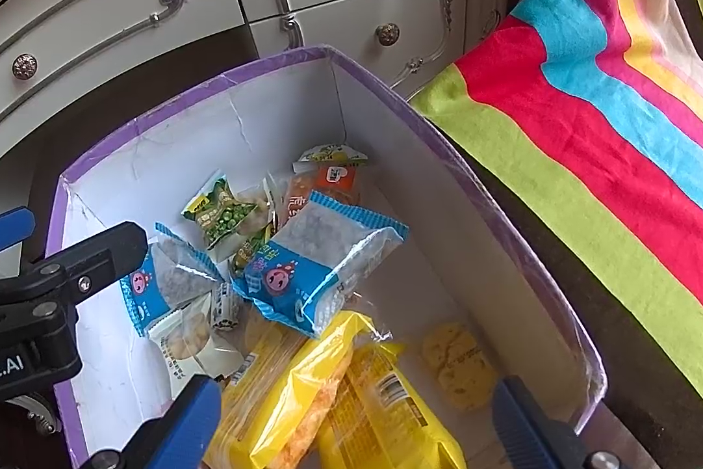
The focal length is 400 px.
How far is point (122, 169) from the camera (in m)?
0.276
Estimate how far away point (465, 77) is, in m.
0.239
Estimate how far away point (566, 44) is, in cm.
22.5
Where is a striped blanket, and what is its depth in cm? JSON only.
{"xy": [676, 141], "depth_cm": 21.3}
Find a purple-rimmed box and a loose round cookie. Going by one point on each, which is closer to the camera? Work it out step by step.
Purple-rimmed box: pixel (325, 57), depth ≈ 27.6 cm
Loose round cookie: pixel (458, 369), depth ≈ 24.7 cm
Comparison: 24.7 < 27.6
Answer: loose round cookie
